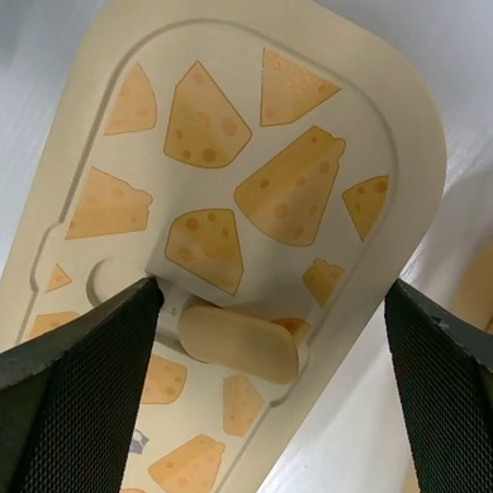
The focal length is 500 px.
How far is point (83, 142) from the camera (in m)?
0.131
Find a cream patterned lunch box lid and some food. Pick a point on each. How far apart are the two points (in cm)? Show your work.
Cream patterned lunch box lid: at (243, 153), depth ≈ 12.8 cm
Food: at (285, 198), depth ≈ 13.1 cm
Offset across the image ≈ 1.6 cm
Depth offset = 13.1 - 12.8 = 0.3 cm
Total distance = √(offset across the image² + depth offset²) = √(1.6² + 0.3²) = 1.6 cm
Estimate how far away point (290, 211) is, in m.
0.132
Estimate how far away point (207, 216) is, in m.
0.135
